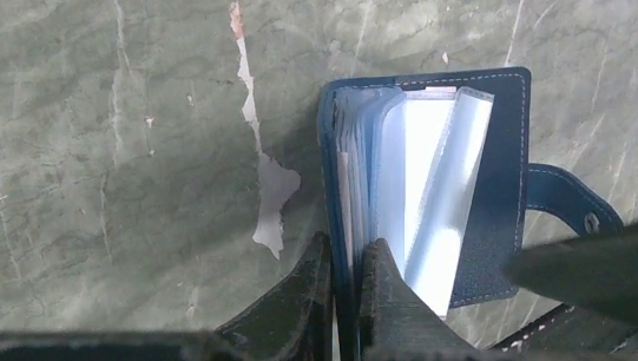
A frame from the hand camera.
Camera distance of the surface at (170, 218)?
Roughly 16.6 cm
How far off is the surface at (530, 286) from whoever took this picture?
Roughly 16.7 cm
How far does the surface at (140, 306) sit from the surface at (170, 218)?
Roughly 3.0 cm
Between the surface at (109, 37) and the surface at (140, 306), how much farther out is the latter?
Roughly 2.5 cm
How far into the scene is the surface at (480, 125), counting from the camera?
Roughly 17.7 cm
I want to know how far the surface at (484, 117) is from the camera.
Roughly 17.8 cm
